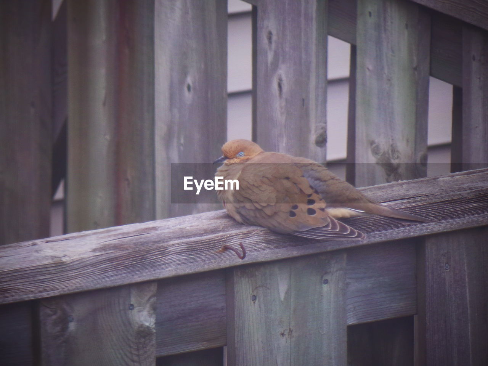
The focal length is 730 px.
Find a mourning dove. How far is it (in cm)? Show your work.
Location: (293, 193)
Endpoints: (217, 170), (429, 220)
Span in pixels = sqrt((429 - 217)**2 + (220 - 170)**2) = 218 px
Physical span ~ 26.0 cm
Distance = focal length * physical span / span in pixels = 730 * 26.0 / 218 = 87.1 cm
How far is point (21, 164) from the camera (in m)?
1.099
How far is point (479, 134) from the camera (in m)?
0.999
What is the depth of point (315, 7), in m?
0.975
